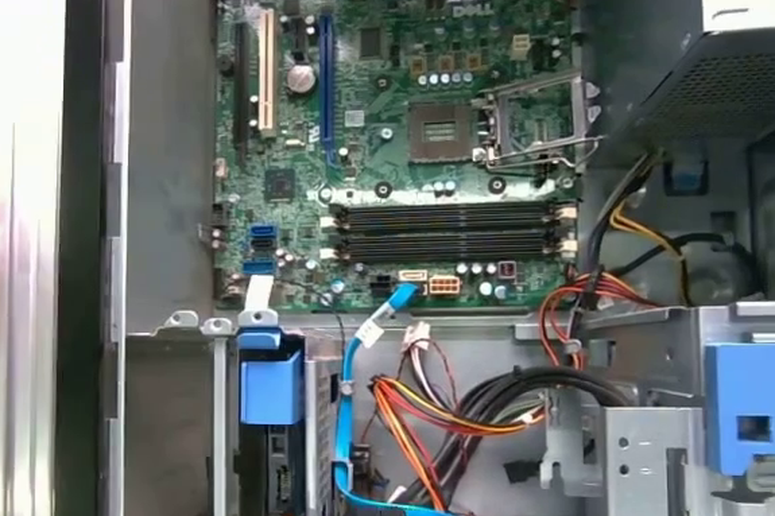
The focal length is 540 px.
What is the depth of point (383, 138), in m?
0.36
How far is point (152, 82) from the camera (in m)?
0.30
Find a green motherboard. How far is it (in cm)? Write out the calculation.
Pixel: (399, 144)
Opposite edges: (217, 152), (574, 152)
Apparent size = 574 - 217 = 357 px
Physical size ~ 24.0 cm
Depth = focal length * physical size / apparent size = 540 * 24.0 / 357 = 36.3 cm
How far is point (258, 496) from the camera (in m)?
0.23
